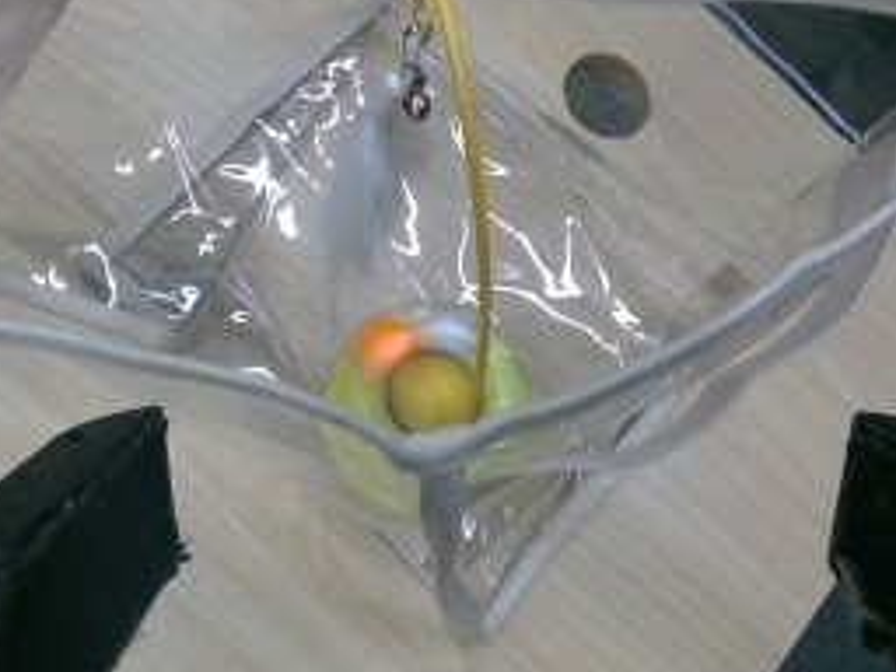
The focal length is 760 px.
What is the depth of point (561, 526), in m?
0.351
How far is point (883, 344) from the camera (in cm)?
40.5
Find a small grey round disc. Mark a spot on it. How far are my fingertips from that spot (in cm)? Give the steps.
Where the fingertips would meet: at (493, 439), depth ≈ 11.2 cm
Small grey round disc: at (607, 92), depth ≈ 40.5 cm
Ahead = object depth − fingertip depth = 40.5 − 11.2 = 29.3 cm
Right of the fingertips ≈ 8.4 cm
Down from the fingertips ≈ -16.8 cm
Total distance = √(ahead² + right² + down²) = √(29.3² + 8.4² + (-16.8)²) = 34.8 cm
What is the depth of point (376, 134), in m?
0.375
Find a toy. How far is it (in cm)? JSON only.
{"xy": [428, 397], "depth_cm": 30.3}
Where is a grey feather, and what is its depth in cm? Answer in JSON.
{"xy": [351, 215], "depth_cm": 36.6}
